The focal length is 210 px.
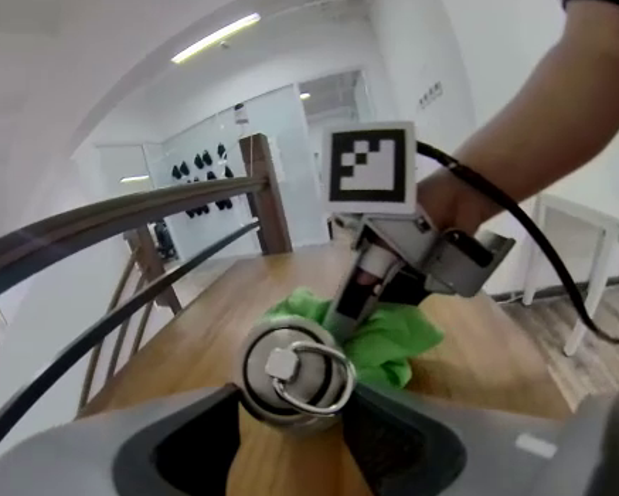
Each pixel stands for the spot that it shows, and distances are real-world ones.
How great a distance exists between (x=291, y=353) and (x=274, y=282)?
41.1 cm

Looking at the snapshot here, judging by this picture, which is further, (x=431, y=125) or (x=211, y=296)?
(x=431, y=125)

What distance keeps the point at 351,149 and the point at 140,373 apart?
15.92 inches

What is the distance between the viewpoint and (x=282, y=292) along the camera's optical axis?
42.9 cm

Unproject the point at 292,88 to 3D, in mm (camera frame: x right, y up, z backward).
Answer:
(-193, 2284, -2752)

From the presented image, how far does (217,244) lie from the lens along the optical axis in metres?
0.753

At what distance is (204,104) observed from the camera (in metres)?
2.886

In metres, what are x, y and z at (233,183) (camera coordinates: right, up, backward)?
(-0.321, 0.284, -0.876)

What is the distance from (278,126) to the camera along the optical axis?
2.970m

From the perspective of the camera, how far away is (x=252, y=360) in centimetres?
8.4

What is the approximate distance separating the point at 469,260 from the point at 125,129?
415.9cm

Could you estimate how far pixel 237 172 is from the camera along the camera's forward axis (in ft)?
10.683

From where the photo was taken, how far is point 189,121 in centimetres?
301.0

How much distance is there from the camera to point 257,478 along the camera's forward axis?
107mm

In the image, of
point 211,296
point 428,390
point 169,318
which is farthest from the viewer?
point 169,318

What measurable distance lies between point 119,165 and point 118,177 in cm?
21.0

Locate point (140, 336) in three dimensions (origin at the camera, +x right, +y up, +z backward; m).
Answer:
(-1.491, -0.745, -1.437)

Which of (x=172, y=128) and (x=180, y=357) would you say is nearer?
(x=180, y=357)

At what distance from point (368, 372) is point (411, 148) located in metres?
0.176

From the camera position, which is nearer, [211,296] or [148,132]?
[211,296]

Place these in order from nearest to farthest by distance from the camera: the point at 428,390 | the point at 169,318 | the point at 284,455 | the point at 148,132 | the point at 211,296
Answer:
the point at 284,455 → the point at 428,390 → the point at 211,296 → the point at 169,318 → the point at 148,132

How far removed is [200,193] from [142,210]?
0.247 metres

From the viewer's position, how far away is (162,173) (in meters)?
3.204
